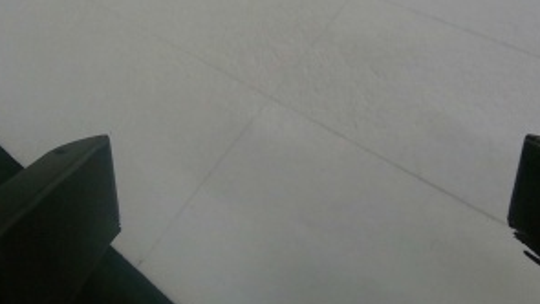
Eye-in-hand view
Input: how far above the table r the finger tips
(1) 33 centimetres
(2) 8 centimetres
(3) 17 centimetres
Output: (2)
